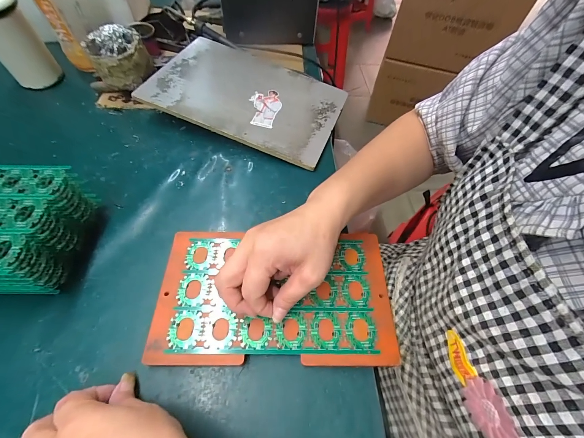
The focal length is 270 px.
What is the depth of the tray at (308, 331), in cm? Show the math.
Edges: (154, 310), (392, 311)
True size ≈ 25.6 cm
Size in pixels = √((392 − 154)² + (311 − 310)²) = 238 px
Distance from the camera = focal length × true size / size in pixels = 270 × 25.6 / 238 = 29.0 cm
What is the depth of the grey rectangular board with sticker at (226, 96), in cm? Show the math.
Edges: (165, 64), (331, 133)
True size ≈ 30.2 cm
Size in pixels = √((331 − 165)² + (133 − 64)²) = 180 px
Distance from the camera = focal length × true size / size in pixels = 270 × 30.2 / 180 = 45.3 cm
